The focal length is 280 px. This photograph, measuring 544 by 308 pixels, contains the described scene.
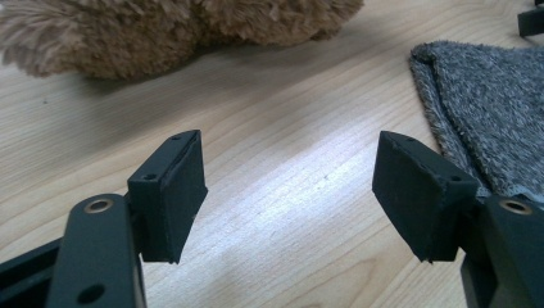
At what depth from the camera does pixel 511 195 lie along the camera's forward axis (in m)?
0.167

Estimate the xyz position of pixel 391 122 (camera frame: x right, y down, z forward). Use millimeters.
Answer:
(89, -23, 206)

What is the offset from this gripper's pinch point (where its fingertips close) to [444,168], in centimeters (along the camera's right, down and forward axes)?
(4.4, 0.9, -3.0)

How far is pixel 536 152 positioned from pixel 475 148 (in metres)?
0.044

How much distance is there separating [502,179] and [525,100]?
0.284 ft

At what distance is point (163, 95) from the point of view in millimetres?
205

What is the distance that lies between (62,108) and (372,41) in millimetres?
260

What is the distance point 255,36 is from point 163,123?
93 millimetres

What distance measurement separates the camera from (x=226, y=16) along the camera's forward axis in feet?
0.605

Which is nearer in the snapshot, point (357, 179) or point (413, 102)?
point (357, 179)

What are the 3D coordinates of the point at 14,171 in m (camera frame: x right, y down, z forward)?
(-0.154, 0.010, 0.165)

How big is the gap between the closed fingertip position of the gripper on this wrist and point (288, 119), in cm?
9.5

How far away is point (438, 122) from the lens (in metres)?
0.204

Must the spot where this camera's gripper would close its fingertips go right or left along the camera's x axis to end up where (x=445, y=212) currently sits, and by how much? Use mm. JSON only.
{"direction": "right", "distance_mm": 41}

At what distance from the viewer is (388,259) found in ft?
0.497

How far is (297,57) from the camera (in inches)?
9.43

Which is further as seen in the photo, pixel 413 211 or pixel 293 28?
pixel 293 28

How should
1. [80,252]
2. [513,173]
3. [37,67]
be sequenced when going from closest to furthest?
[80,252]
[37,67]
[513,173]

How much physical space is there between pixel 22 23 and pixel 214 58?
0.124 metres

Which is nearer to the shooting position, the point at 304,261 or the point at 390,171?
the point at 390,171

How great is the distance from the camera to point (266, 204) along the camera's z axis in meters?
0.164

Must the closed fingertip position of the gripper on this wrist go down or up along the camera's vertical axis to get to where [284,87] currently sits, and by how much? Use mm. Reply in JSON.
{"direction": "up", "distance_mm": 47}

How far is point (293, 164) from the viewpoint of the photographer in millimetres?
180

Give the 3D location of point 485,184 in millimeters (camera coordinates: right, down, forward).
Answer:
(137, 19, 178)

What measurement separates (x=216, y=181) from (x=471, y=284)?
0.440 ft

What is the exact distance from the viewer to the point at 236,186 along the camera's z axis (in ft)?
0.555

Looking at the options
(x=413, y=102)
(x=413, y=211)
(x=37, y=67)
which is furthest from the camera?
(x=413, y=102)
